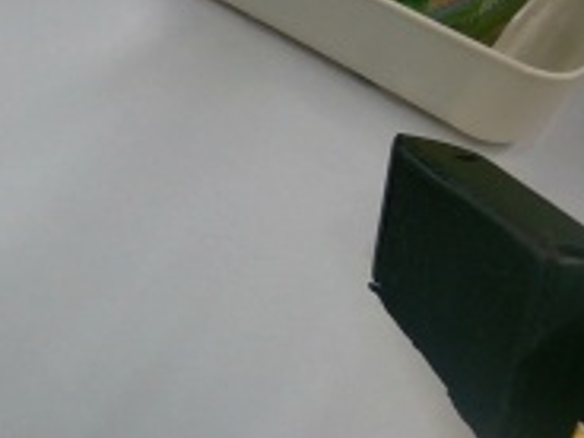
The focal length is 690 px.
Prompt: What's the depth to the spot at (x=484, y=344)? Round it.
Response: 9cm

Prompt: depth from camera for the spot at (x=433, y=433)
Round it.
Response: 25cm

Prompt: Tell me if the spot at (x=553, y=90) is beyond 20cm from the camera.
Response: Yep

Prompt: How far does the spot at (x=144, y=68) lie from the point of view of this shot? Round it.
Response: 33cm

